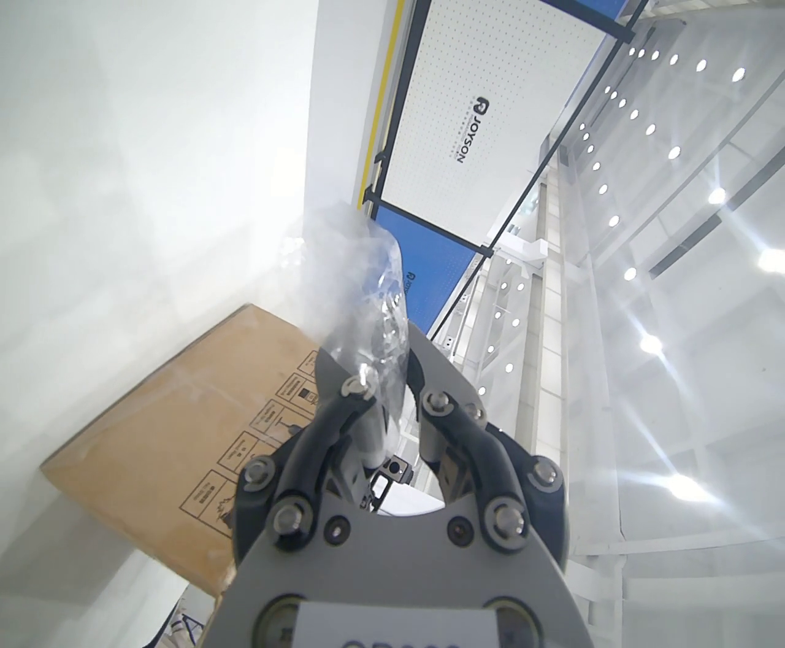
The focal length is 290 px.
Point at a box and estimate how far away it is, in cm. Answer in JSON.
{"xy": [184, 429], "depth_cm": 24.3}
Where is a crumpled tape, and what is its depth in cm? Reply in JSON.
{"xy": [368, 320], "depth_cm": 10.9}
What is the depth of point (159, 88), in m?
0.161
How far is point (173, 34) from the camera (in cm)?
15.1
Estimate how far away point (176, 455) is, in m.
0.229
